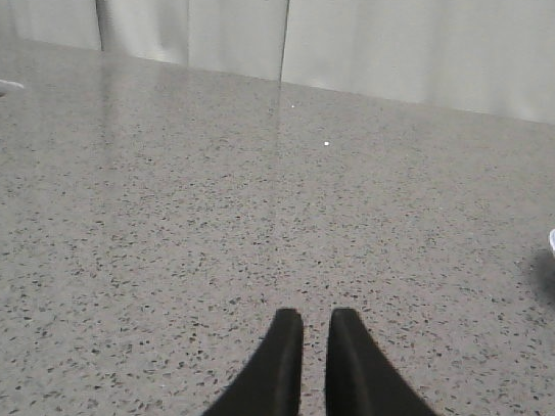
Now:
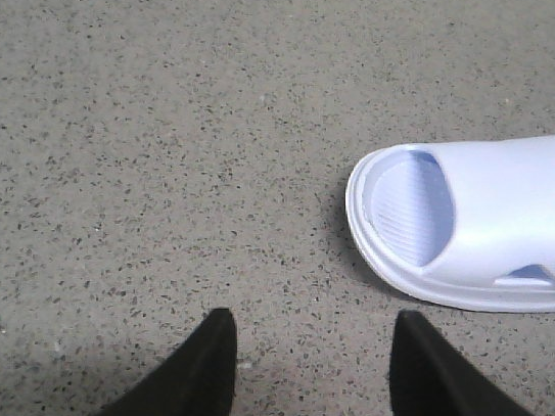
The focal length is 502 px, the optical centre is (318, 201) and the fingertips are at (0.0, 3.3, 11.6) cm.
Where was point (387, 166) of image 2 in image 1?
out of view
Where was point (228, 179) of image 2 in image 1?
[432, 244]
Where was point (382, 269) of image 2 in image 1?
out of view
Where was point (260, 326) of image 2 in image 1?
[481, 338]
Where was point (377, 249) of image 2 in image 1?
out of view
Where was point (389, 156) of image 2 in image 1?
out of view
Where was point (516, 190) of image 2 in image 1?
out of view
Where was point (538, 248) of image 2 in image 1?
out of view
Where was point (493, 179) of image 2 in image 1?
out of view
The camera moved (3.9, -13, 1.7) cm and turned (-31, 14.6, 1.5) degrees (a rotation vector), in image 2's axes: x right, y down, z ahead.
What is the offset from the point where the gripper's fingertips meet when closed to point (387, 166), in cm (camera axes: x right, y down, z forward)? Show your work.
Same point in image 1: out of view, so can't triangulate
Depth by eye ~ 27.5 cm
Right of the camera = (x - centre x) * depth / focal length = (387 - 318) * 27.5 / 502 = 3.8 cm
Down from the camera = (y - centre y) * depth / focal length = (166 - 201) * 27.5 / 502 = -1.9 cm
Offset = (right, down, depth) - fingertips = (3.8, -1.9, 27.5) - (0.0, 3.3, 11.6) = (3.8, -5.2, 15.9) cm
Between the fingers? no
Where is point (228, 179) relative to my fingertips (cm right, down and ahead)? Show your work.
Same point in image 1: (432, 244)
Lens distortion: small
Without the rotation = (432, 244) rotated by (31, -14.6, -1.5) degrees = (301, -46)
Shift in y = -46 - 179 = -225 px
Pixels from centre = -46 - 201 = -247 px
Depth = (focal length * move down - pixels from centre * move ahead) / shift = (502 * (-13) - (-247) * 1.7) / (-225) = (-6526 - (-419.9)) / (-225) = -6106.1 / (-225) = 27.1 cm
Right of the camera = (x - centre x) * depth / focal length = (228 - 318) * 27.1 / 502 = -4.9 cm
Down from the camera = (y - centre y) * depth / focal length = (179 - 201) * 27.1 / 502 = -1.2 cm
Offset = (right, down, depth) - fingertips = (-4.9, -1.2, 27.1) - (0.0, 3.3, 11.6) = (-4.9, -4.5, 15.5) cm
Between the fingers? no
